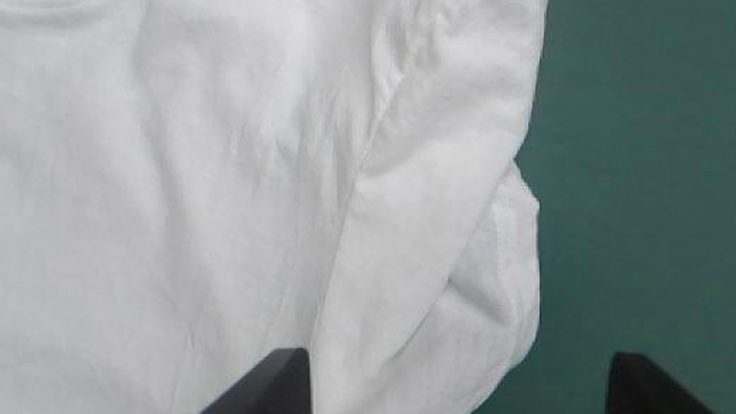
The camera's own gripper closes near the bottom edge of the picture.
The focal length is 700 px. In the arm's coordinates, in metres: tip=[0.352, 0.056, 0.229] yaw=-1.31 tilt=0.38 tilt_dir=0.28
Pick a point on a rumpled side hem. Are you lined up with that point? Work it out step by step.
Rumpled side hem: pixel (452, 223)
Going straight down, the gripper lands at: (454, 313)
Gap right in the picture: about -0.002 m
Gap up in the picture: about 0.032 m
Picture right, in the arm's axes = (cos(yaw), sin(yaw)) = (cos(-1.31), sin(-1.31)) = (0.258, -0.966)
Picture up, in the arm's axes = (-sin(yaw), cos(yaw)) = (0.966, 0.258)
Move = gap right * picture right + gap up * picture up = -0.002 * (0.258, -0.966) + 0.032 * (0.966, 0.258) = (0.030, 0.010) m
Goal = tip + move = (0.352, 0.056) + (0.030, 0.010) = (0.382, 0.066) m
Distance to move = sqrt(0.030^2 + 0.010^2) = 0.032 m
Lined up (within 0.02 m)? 0.032 >= 0.02, so no
